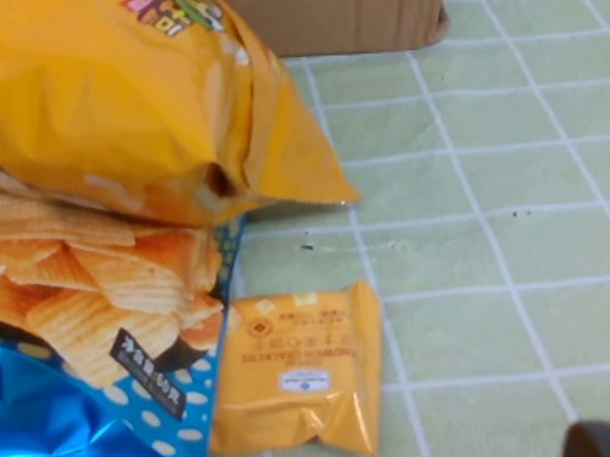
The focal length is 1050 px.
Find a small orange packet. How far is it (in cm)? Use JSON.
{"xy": [302, 354], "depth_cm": 31.7}
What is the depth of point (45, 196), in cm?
30.0
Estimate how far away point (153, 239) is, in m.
0.32
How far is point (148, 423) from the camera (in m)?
0.27
